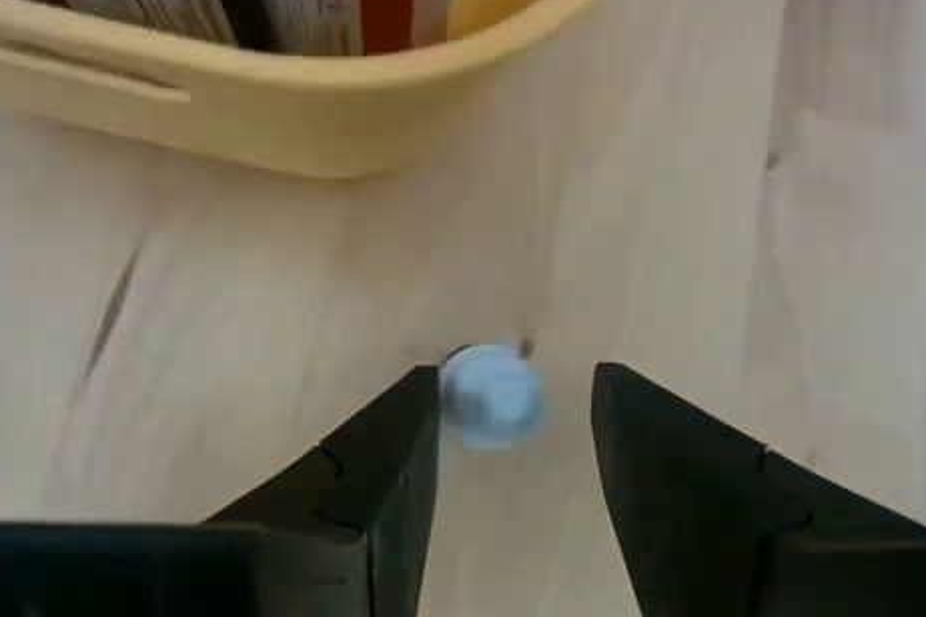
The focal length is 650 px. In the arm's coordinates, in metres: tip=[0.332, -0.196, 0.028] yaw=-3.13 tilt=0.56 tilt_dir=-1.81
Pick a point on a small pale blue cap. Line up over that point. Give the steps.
Small pale blue cap: pixel (488, 395)
Spot straight below the gripper: (484, 393)
Gap right in the picture ≈ 0.001 m
Gap up in the picture ≈ 0.000 m
Picture right, in the arm's axes = (cos(yaw), sin(yaw)) = (cos(-3.13), sin(-3.13)) = (-1.000, -0.012)
Picture up, in the arm's axes = (-sin(yaw), cos(yaw)) = (0.012, -1.000)
Move = gap right * picture right + gap up * picture up = 0.001 * (-1.000, -0.012) + 0.000 * (0.012, -1.000) = (-0.001, 0.000) m
Target = tip + move = (0.332, -0.196) + (-0.001, 0.000) = (0.331, -0.196) m
Distance to move = sqrt((-0.001)^2 + 0.000^2) = 0.001 m
Lined up already (within 0.02 m)? 0.001 < 0.02, so yes
